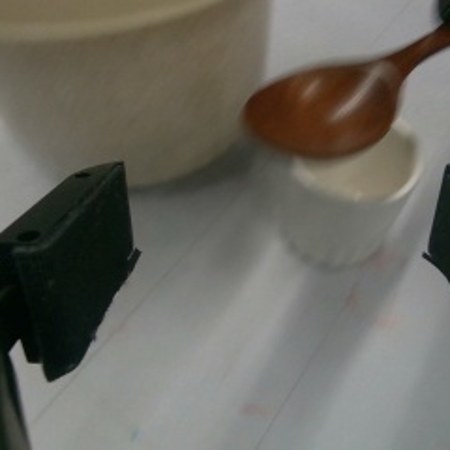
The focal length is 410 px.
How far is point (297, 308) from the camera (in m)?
0.226
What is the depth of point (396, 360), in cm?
21.0
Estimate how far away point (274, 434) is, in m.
0.192
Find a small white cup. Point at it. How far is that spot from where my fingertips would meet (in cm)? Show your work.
Where the fingertips would meet: at (273, 207), depth: about 10.8 cm
Small white cup: at (344, 199), depth: about 17.8 cm
Ahead = object depth - fingertip depth = 17.8 - 10.8 = 7.0 cm
Right of the fingertips: about 3.4 cm
Down from the fingertips: about -0.7 cm
Total distance = sqrt(ahead^2 + right^2 + down^2) = sqrt(7.0^2 + 3.4^2 + (-0.7)^2) = 7.8 cm
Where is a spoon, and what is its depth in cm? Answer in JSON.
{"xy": [319, 115], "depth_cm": 15.3}
